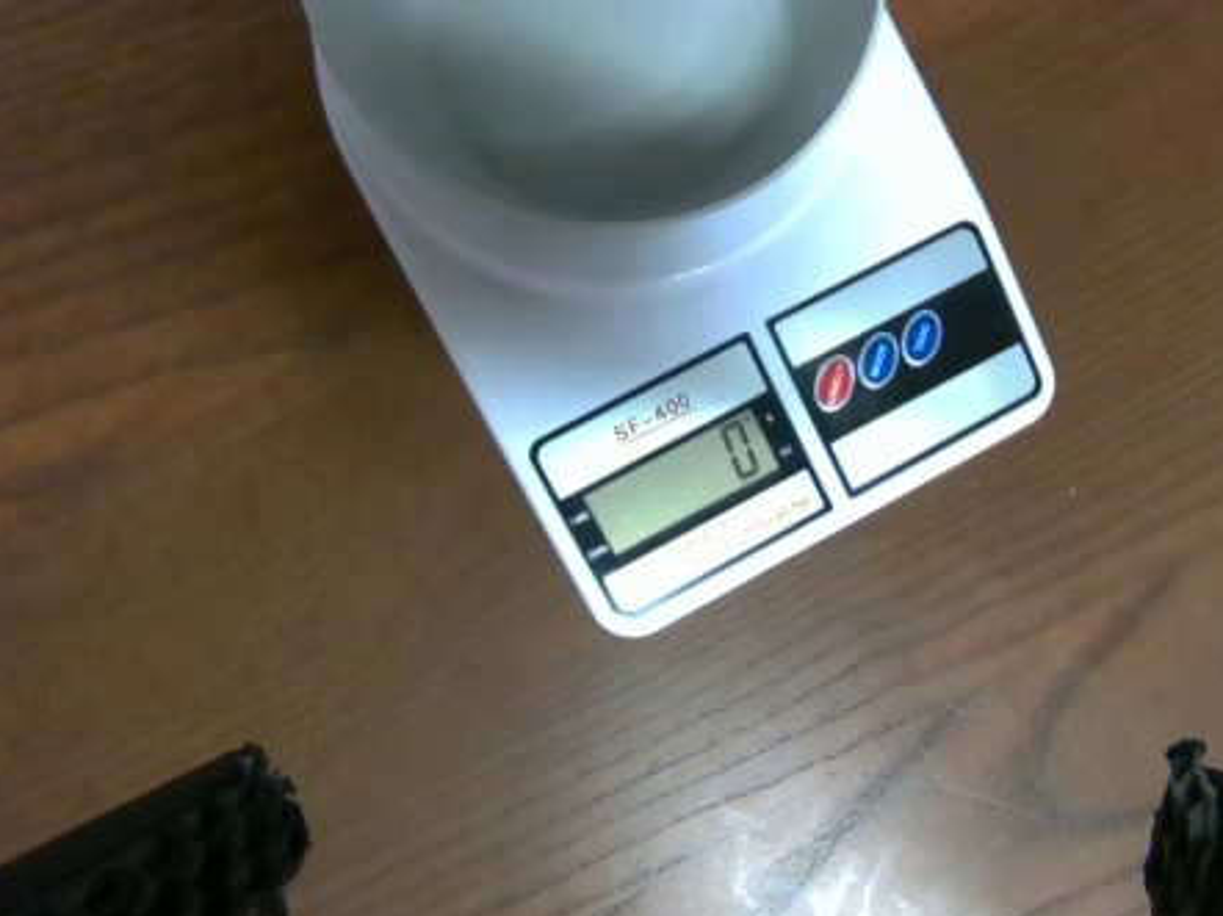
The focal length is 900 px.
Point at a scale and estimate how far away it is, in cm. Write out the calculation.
Pixel: (745, 361)
Endpoints: (454, 359), (930, 105)
Size in pixels = sqrt((930 - 454)^2 + (359 - 105)^2) = 540 px
Actual size ≈ 14.9 cm
Distance = focal length * actual size / size in pixels = 900 * 14.9 / 540 = 24.8 cm
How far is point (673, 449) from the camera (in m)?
0.246
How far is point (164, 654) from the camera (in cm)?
24.5
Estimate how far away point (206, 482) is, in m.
0.247
